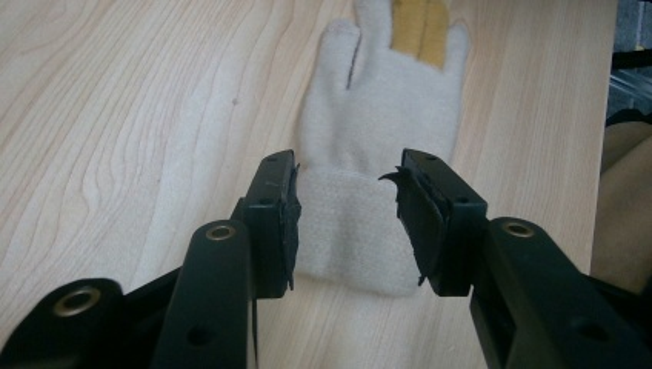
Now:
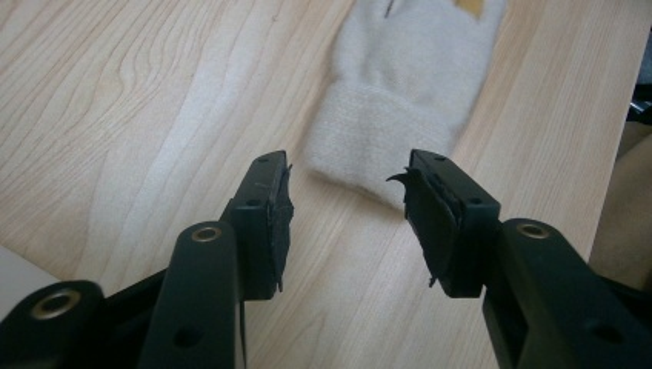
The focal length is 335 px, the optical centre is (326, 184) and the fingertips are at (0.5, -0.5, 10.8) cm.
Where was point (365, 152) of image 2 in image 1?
[346, 248]
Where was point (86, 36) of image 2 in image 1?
[42, 157]
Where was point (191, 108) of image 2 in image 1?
[162, 217]
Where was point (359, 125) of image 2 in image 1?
[336, 217]
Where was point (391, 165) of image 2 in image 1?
[374, 257]
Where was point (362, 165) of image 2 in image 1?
[345, 262]
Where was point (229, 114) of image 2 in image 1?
[203, 217]
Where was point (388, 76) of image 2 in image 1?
[359, 157]
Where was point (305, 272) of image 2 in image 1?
[306, 366]
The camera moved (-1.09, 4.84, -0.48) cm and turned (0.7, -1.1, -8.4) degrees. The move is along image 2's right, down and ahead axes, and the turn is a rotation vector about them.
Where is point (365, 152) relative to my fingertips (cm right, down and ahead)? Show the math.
In image 1: (346, 248)
Lens distortion: small
With the camera's turn undone = (346, 248) rotated by (-0.7, 1.1, 8.4) degrees = (343, 255)
Parallax in y = 255 - 152 = 103 px
Pixels from centre = 255 - 184 = 71 px
Depth = (focal length * move down - pixels from centre * move ahead) / parallax = (335 * 4.84 - 71 * (-0.48)) / 103 = (1621.4 - (-34.08)) / 103 = 1655.48 / 103 = 16.1 cm
Right of the camera = (x - centre x) * depth / focal length = (365 - 326) * 16.1 / 335 = 1.9 cm
Down from the camera = (y - centre y) * depth / focal length = (152 - 184) * 16.1 / 335 = -1.5 cm
From the fingertips = (right, down, depth) - fingertips = (1.9, -1.5, 16.1) - (0.5, -0.5, 10.8) = (1.4, -1.0, 5.3) cm
Between the fingers? no
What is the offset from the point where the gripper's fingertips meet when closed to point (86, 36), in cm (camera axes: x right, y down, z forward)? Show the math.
In image 1: (42, 157)
Lens distortion: small
With the camera's turn undone = (42, 157) rotated by (-0.7, 1.1, 8.4) degrees = (60, 121)
Parallax in y = 121 - 36 = 85 px
Pixels from centre = 121 - 184 = -63 px
Depth = (focal length * move down - pixels from centre * move ahead) / parallax = (335 * 4.84 - (-63) * (-0.48)) / 85 = (1621.4 - 30.24) / 85 = 1591.16 / 85 = 18.7 cm
Right of the camera ~ -13.5 cm
Down from the camera ~ -8.4 cm
From the fingertips = (right, down, depth) - fingertips = (-13.5, -8.4, 18.7) - (0.5, -0.5, 10.8) = (-14.0, -7.9, 7.9) cm
Between the fingers? no
